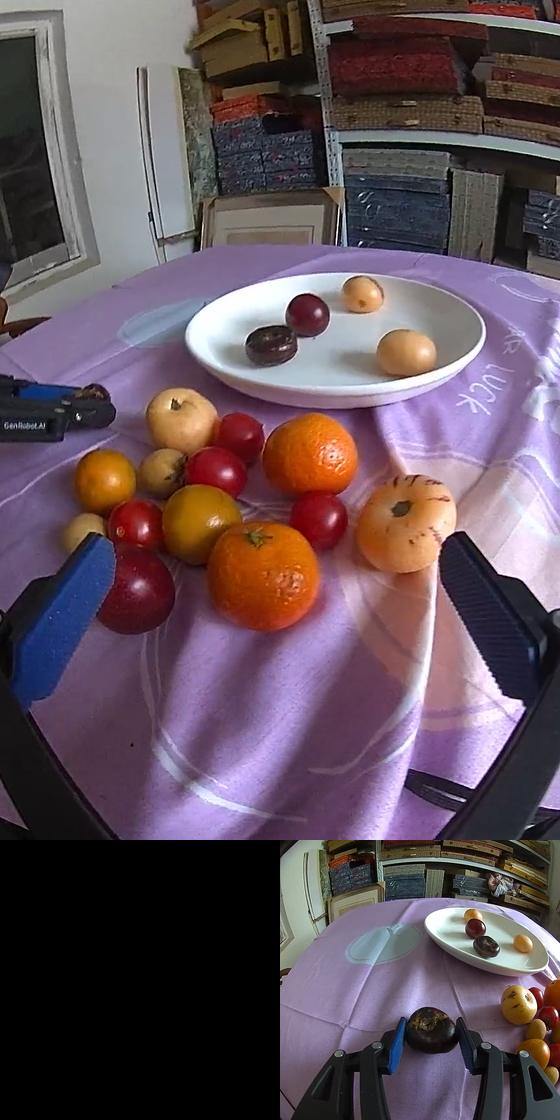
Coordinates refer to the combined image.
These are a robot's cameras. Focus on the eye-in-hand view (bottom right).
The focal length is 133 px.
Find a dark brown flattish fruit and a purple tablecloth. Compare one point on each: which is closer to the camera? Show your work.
Dark brown flattish fruit: pixel (432, 1033), depth ≈ 10.1 cm
Purple tablecloth: pixel (356, 995), depth ≈ 15.4 cm
Depths: 10.1 < 15.4
Closer: dark brown flattish fruit
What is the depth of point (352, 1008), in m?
0.141
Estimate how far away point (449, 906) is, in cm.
41.5
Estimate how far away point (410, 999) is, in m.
0.148
